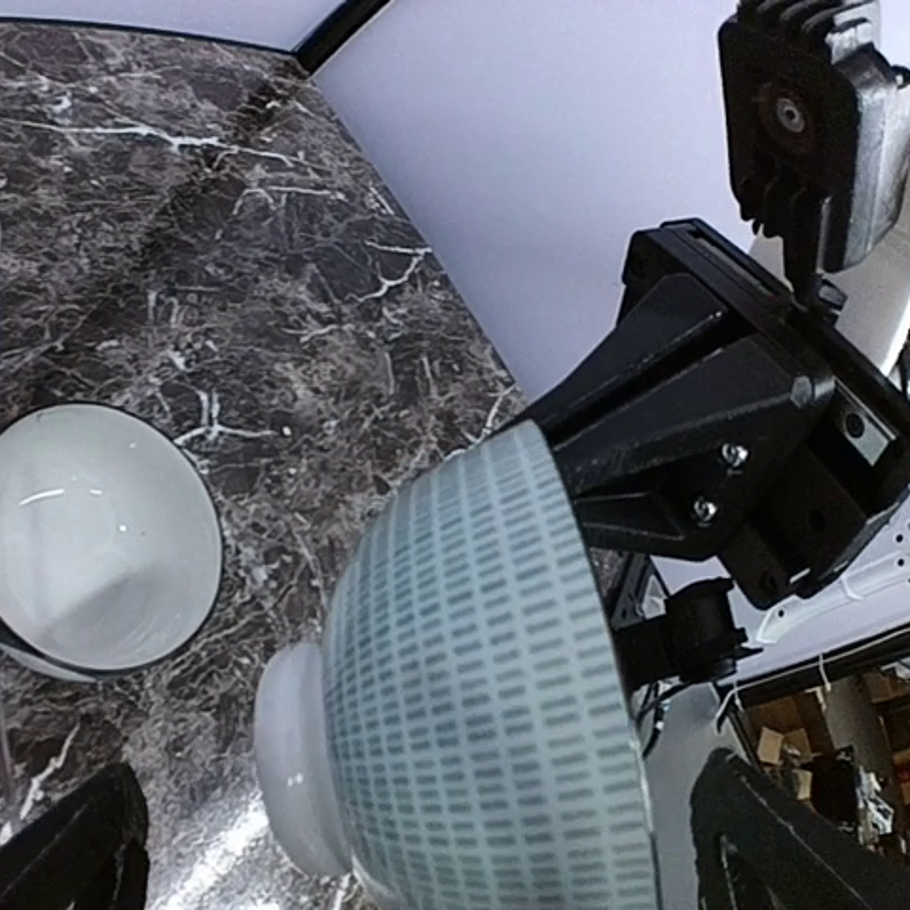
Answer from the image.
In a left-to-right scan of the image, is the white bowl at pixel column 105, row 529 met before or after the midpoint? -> before
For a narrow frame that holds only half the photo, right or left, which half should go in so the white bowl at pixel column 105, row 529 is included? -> left
